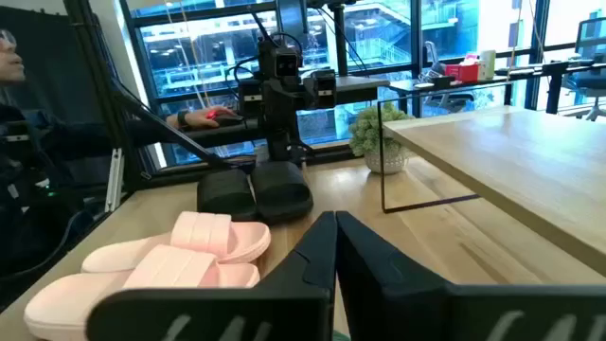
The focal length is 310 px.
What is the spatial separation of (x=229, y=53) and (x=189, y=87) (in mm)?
592

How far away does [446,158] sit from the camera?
11.08 inches

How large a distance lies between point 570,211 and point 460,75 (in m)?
2.619

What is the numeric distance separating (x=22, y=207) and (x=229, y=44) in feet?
9.685

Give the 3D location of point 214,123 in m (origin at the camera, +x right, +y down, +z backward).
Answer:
(-0.317, -0.166, -1.056)

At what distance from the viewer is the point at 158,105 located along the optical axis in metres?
3.495

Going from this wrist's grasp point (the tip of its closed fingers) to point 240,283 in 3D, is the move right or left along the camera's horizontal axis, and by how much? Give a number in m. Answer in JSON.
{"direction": "left", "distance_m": 0.087}

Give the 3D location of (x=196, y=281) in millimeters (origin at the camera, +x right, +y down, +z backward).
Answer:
(-116, 115, -323)

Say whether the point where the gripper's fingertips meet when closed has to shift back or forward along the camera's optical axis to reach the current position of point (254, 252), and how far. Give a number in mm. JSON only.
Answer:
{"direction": "forward", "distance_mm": 294}

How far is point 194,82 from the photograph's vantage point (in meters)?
3.421

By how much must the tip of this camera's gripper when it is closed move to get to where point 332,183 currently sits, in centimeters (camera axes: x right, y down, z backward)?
(4.4, 0.5, -54.7)

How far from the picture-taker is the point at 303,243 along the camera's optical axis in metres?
0.079

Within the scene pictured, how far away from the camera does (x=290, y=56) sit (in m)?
0.596

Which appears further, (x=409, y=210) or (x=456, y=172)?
(x=409, y=210)

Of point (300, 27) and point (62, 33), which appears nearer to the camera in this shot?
point (300, 27)

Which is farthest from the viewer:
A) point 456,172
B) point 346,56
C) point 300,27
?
point 346,56

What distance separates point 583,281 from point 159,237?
20.93 inches

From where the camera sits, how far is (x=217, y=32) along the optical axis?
10.712 ft

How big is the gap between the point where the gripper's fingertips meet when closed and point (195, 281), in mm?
267

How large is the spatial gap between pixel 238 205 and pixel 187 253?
0.173 m

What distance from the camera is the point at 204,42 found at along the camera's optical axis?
10.810 feet

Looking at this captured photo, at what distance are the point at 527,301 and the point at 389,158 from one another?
0.610m

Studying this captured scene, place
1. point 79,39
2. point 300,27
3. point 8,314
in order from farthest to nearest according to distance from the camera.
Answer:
1. point 300,27
2. point 79,39
3. point 8,314

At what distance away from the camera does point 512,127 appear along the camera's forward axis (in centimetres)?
34.9

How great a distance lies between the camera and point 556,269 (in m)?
0.344

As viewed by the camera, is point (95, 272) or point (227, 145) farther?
point (227, 145)

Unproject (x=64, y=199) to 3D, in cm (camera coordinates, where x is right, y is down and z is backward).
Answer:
(-59.1, 6.6, -74.4)
